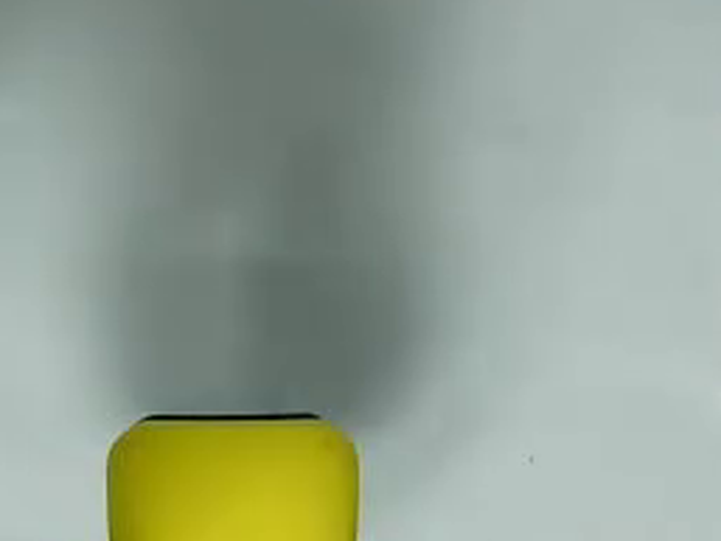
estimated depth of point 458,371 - 18.9 centimetres
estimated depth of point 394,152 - 19.6 centimetres
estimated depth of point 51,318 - 16.4 centimetres
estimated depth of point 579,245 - 20.6 centimetres
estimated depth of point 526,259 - 20.0 centimetres
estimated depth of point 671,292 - 21.3 centimetres
